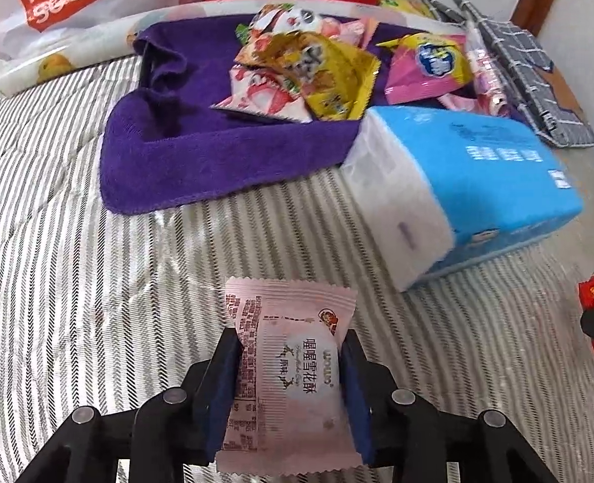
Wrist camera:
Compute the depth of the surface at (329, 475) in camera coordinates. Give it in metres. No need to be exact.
0.11 m.
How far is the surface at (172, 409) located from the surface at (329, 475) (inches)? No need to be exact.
3 in.
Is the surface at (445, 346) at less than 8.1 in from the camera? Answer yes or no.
Yes.
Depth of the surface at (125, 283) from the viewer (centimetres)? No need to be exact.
14 cm.
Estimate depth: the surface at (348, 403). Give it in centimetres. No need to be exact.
9 cm.
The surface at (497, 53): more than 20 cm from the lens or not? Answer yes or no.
Yes.
